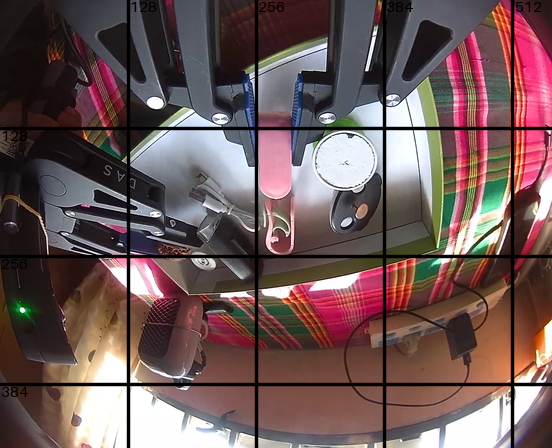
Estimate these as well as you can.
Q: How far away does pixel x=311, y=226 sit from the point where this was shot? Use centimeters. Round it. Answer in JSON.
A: {"estimate_cm": 17}
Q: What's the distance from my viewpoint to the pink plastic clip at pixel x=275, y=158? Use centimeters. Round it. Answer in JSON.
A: {"estimate_cm": 11}
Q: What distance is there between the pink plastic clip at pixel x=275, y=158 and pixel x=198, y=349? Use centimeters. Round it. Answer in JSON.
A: {"estimate_cm": 31}
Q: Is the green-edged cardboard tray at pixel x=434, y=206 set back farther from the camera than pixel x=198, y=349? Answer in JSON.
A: {"estimate": false}
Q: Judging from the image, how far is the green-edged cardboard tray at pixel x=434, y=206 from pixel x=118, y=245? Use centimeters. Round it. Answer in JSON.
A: {"estimate_cm": 24}
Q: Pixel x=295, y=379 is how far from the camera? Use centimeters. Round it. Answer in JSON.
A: {"estimate_cm": 33}
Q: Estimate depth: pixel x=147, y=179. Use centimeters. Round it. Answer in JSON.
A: {"estimate_cm": 10}
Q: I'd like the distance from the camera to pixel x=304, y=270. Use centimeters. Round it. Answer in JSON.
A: {"estimate_cm": 17}
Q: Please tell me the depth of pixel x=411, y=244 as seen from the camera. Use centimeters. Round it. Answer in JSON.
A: {"estimate_cm": 14}
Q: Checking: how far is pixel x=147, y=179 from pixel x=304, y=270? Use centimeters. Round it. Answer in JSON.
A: {"estimate_cm": 13}
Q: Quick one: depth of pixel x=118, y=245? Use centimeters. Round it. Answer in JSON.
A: {"estimate_cm": 14}
